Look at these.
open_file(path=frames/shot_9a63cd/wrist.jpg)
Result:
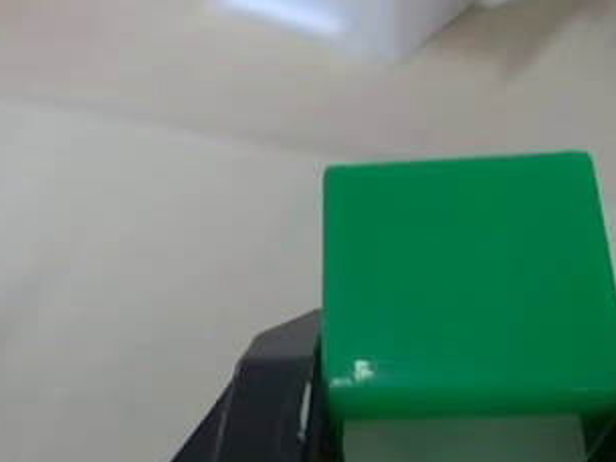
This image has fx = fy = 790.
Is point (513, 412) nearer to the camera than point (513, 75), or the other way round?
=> Point (513, 412)
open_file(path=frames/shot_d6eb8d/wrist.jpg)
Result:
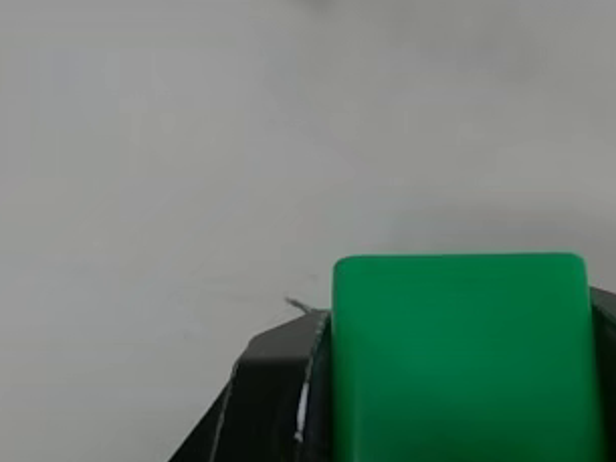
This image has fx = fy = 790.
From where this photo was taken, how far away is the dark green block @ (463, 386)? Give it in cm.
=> 7.8cm
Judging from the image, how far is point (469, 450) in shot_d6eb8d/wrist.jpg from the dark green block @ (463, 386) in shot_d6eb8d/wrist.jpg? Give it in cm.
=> 0.7cm
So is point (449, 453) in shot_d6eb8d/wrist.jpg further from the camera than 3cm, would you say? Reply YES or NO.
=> YES
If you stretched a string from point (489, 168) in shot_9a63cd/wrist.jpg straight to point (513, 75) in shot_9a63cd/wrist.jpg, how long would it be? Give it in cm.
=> 32.7cm
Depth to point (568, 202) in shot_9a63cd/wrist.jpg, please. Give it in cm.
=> 8.4cm
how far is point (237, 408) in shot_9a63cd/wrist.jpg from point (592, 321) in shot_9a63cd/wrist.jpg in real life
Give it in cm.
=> 3.5cm
